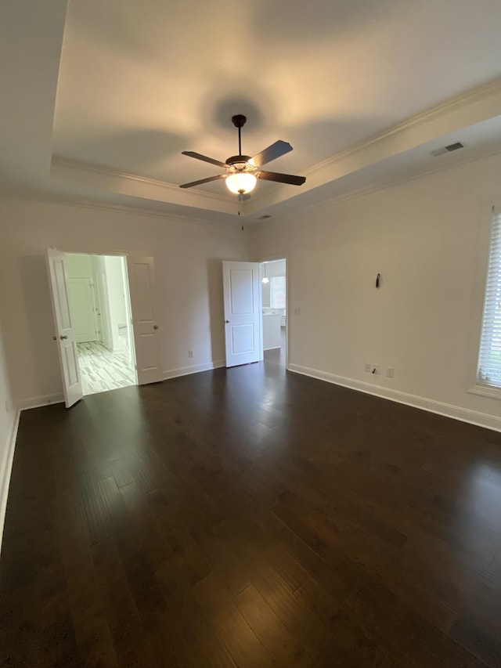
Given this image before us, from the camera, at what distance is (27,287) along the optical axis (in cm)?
379

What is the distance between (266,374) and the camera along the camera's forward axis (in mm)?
5141

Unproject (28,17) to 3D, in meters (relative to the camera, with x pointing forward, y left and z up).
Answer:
(1.40, 1.11, 1.58)

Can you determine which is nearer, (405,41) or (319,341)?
(405,41)

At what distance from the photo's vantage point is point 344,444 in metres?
2.80

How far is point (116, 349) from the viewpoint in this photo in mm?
7383

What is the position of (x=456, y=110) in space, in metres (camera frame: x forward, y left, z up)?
(2.44, -1.80, 1.94)

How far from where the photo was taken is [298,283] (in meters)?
5.04

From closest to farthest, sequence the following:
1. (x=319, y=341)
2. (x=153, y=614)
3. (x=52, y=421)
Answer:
(x=153, y=614) < (x=52, y=421) < (x=319, y=341)

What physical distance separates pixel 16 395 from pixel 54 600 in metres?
3.26

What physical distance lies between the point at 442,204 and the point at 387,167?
2.47 feet

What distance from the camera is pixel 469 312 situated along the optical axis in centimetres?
309

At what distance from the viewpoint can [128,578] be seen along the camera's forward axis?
1527 millimetres

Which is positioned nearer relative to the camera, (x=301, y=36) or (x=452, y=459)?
(x=301, y=36)

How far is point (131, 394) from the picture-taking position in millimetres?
4336

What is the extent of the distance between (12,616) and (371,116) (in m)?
4.26

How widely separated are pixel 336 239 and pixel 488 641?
421 cm

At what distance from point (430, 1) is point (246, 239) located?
449cm

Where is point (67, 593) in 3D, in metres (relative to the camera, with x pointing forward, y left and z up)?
(1.45, 0.95, -1.34)

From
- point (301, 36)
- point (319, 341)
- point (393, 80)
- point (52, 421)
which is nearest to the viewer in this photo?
point (301, 36)

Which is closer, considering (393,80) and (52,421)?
(393,80)

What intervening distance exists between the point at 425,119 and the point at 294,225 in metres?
2.52

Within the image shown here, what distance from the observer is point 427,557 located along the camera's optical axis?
1.61 m
